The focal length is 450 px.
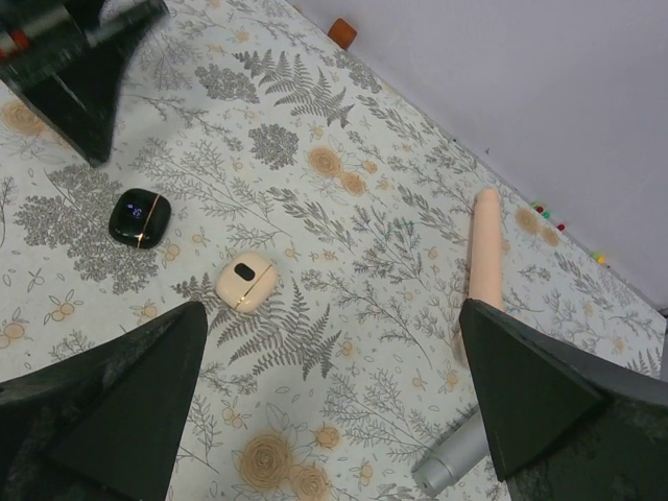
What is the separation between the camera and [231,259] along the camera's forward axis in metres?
0.420

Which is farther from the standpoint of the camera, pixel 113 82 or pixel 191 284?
pixel 191 284

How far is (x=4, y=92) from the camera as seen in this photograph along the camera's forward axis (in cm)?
40.6

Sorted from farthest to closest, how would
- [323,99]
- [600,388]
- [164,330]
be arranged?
[323,99] > [164,330] > [600,388]

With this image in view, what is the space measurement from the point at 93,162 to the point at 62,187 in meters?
0.101

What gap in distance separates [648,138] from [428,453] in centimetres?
43.5

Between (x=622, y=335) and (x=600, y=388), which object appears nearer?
(x=600, y=388)

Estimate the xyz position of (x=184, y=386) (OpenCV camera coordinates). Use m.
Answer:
(-0.043, 0.039, 0.128)

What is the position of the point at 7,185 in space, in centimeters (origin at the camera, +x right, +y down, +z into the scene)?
(-27.1, -5.4, 37.3)

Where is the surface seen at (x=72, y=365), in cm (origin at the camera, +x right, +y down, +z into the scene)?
(-5.4, 2.4, 9.2)

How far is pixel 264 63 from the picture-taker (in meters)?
0.547

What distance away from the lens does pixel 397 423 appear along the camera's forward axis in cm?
41.3

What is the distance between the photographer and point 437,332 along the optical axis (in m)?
0.474

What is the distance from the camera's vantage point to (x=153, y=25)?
0.899 feet

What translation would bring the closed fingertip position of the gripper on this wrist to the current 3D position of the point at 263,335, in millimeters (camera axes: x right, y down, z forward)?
(-62, 56, 252)

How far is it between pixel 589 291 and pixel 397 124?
337 millimetres

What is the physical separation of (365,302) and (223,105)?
263 mm

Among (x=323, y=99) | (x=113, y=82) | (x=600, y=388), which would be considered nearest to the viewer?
(x=600, y=388)

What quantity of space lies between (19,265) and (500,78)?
547 millimetres

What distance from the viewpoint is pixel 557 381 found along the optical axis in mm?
85

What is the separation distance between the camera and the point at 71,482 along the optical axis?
0.246 feet

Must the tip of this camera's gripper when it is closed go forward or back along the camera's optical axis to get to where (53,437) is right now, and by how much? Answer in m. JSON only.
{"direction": "back", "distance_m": 0.079}

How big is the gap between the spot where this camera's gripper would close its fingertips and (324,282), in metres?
0.299

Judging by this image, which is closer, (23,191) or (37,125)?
(23,191)

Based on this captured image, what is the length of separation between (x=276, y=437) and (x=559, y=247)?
45.8 centimetres

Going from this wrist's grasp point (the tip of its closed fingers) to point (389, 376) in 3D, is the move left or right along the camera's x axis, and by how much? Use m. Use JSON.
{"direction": "right", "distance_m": 0.054}

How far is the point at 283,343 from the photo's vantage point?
1.327ft
